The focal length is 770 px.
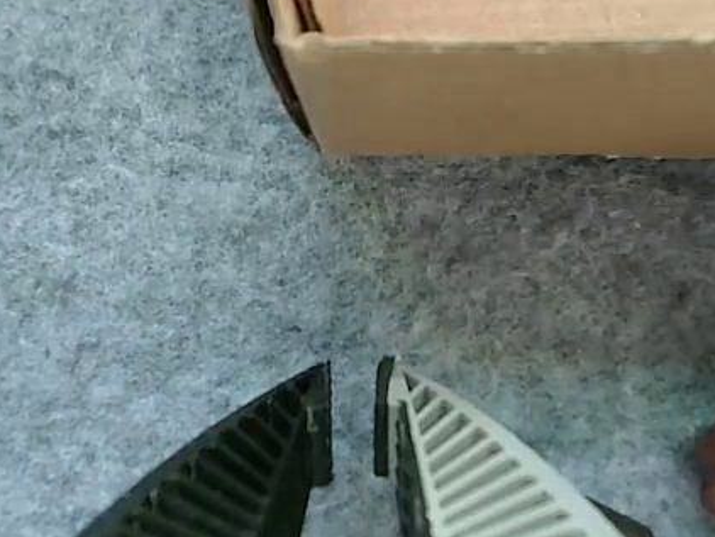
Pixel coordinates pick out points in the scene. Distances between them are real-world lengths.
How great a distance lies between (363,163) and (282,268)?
0.072 feet

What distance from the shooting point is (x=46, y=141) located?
127 mm

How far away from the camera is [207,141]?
127 millimetres

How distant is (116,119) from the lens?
0.417 ft

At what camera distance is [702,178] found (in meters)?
0.126

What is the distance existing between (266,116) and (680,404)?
82 millimetres

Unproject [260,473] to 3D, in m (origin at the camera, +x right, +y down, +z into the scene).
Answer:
(-0.013, 0.026, 0.099)

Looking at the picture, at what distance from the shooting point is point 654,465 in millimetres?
124

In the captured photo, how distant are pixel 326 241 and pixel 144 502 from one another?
0.052m

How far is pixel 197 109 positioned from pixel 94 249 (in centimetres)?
2.9

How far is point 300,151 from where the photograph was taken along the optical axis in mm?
127

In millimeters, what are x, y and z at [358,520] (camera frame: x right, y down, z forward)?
(0, 41, 124)

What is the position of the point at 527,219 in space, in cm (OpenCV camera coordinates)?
(2.8, -0.8, 12.6)

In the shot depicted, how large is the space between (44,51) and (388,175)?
6.1 centimetres

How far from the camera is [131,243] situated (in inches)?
4.97

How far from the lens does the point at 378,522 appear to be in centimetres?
12.4

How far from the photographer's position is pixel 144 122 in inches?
5.00
